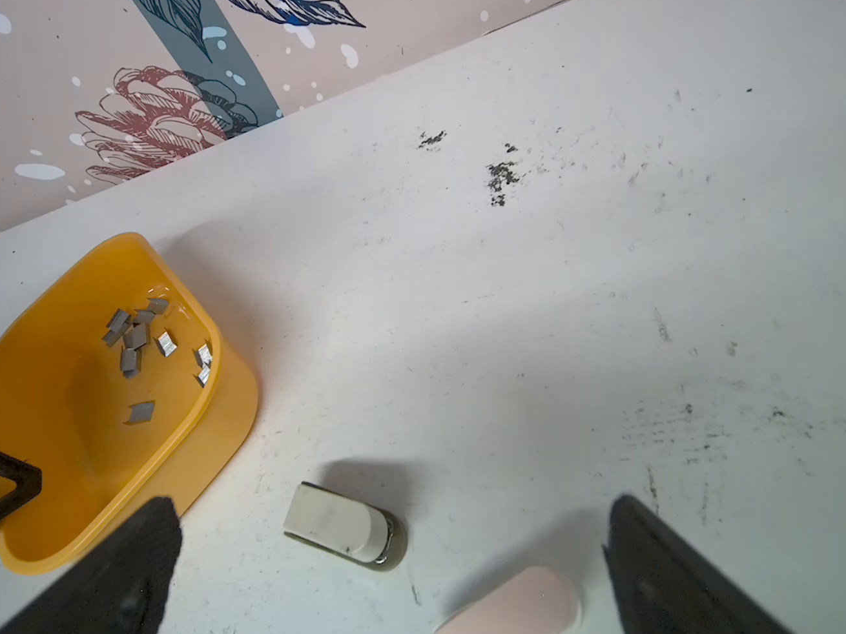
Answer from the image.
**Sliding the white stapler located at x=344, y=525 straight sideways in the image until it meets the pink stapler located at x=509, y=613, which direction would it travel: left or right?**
Right

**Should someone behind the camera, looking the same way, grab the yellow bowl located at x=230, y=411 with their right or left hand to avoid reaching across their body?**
Left

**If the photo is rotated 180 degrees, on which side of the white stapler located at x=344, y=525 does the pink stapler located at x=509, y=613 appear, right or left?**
Left

